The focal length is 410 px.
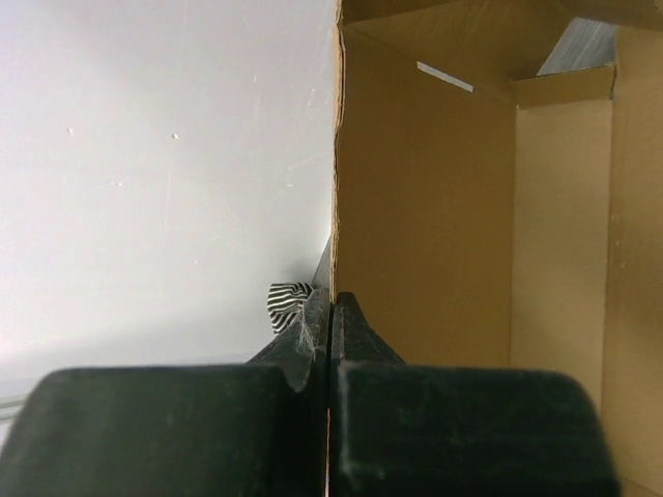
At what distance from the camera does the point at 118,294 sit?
1.888ft

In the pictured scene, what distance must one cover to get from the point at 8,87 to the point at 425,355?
0.431 m

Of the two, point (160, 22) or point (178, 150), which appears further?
point (178, 150)

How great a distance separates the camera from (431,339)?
22.9cm

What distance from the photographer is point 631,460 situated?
265 mm

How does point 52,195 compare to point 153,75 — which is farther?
point 52,195

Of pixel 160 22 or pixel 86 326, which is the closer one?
pixel 160 22

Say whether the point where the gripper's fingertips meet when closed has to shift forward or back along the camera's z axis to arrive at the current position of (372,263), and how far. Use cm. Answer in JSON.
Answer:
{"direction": "forward", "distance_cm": 4.8}

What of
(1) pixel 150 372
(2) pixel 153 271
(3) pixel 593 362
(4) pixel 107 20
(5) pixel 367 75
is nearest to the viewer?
(1) pixel 150 372

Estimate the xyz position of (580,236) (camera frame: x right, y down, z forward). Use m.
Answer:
(0.165, -0.009, 0.268)

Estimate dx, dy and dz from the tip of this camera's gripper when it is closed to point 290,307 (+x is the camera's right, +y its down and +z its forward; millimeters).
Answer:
(-61, 68, 461)

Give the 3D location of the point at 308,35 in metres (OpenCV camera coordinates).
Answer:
(-0.026, -0.231, 0.434)

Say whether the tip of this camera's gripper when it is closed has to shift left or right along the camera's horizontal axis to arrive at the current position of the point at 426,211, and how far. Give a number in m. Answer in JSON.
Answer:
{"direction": "right", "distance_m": 0.053}

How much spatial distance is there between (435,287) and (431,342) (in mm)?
31

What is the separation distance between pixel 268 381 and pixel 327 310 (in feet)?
0.272

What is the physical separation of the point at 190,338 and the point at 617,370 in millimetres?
616

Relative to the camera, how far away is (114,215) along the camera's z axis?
1.614 feet

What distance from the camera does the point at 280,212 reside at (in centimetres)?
58.4

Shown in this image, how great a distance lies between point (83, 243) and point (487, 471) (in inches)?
22.55

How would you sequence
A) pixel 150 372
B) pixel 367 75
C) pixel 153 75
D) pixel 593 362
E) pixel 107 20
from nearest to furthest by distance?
pixel 150 372, pixel 367 75, pixel 593 362, pixel 107 20, pixel 153 75

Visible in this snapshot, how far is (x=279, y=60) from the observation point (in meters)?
0.441

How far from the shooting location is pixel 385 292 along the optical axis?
8.04 inches

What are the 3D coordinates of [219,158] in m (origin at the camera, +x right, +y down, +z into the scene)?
(-0.138, -0.112, 0.493)

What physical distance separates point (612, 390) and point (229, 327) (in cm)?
58.3

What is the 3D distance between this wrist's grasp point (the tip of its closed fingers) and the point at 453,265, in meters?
0.115

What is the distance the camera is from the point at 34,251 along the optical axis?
0.485 meters

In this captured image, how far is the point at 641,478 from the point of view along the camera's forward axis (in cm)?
25.8
